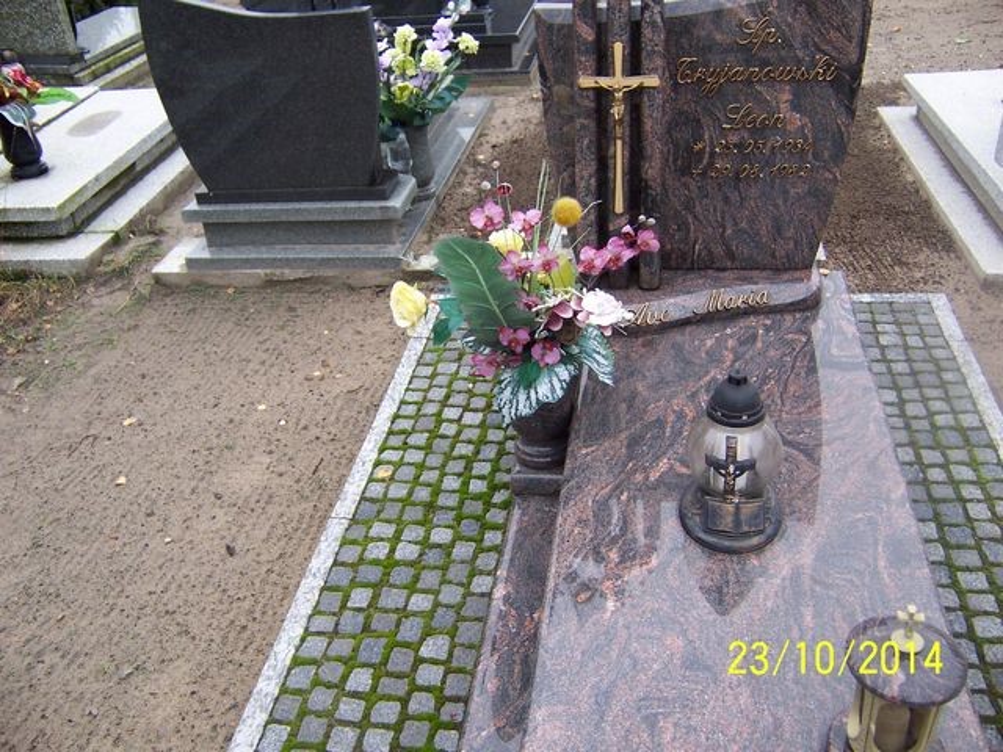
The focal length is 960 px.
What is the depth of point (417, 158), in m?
3.79
